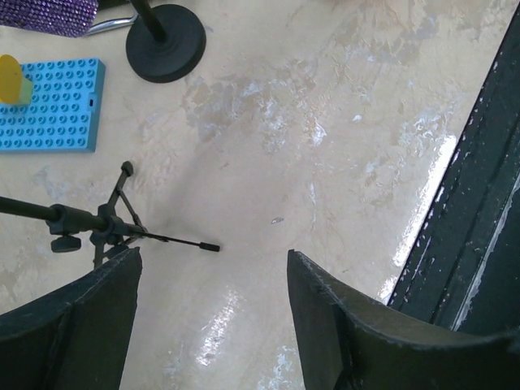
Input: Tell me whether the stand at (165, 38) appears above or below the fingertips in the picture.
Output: above
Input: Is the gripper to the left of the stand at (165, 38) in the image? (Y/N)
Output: N
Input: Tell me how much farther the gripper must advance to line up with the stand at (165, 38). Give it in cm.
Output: 37.6
